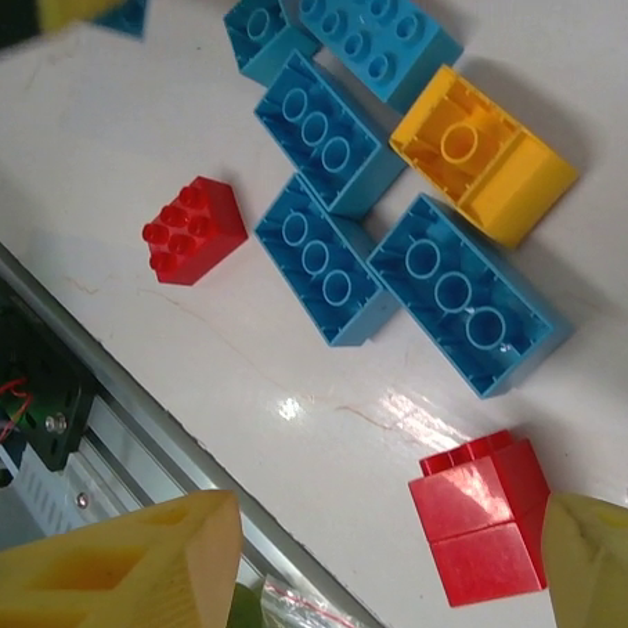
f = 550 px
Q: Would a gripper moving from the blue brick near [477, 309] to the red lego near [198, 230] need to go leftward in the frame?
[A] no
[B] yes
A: [B] yes
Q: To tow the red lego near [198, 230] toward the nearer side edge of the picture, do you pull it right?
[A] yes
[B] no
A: [B] no
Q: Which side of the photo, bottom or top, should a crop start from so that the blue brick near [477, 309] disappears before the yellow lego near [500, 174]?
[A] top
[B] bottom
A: [B] bottom
